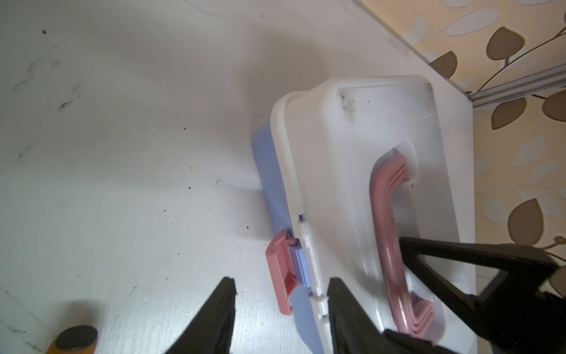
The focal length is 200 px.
What's the depth to pixel [186, 304]? Answer in a sentence.
From where the picture was taken, pixel [186, 304] is about 18.4cm away.
How much more remote from the camera is pixel [479, 71] than pixel [340, 116]? Answer in a sentence.
Pixel [479, 71] is more remote from the camera than pixel [340, 116] by 38.2cm.
Is pixel [499, 35] further away from the camera than pixel [461, 189]?
Nope
Is pixel [150, 226] farther from the camera than pixel [349, 61], or is it the other way around? Answer in a sentence.
Depth comparison of pixel [150, 226] and pixel [349, 61]: the farther is pixel [349, 61].
